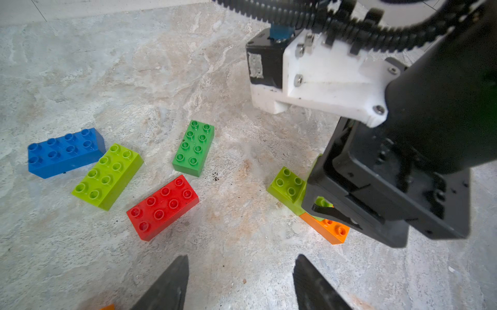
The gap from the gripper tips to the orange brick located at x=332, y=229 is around 5.1 in.
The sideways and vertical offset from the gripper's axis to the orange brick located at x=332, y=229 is 3.7 in to the right and 2.1 in down.
